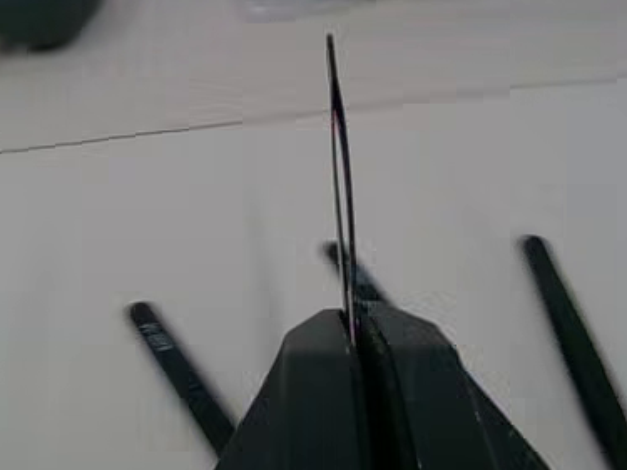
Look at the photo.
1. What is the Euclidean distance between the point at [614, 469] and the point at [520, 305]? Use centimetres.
5.6
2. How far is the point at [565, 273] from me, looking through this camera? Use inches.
8.1
